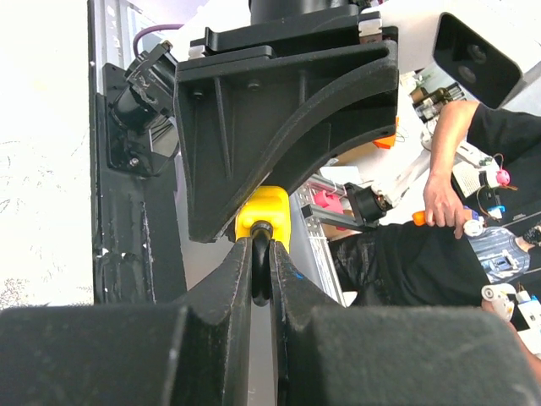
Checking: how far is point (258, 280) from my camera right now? around 12.8 cm
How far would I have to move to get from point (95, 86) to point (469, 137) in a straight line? around 86.8 cm
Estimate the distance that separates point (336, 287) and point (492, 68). around 72.3 cm
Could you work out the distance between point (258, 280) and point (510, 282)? around 85.6 cm
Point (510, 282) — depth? around 75.1 cm
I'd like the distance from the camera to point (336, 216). around 91.3 cm
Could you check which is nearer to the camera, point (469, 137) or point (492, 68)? point (492, 68)
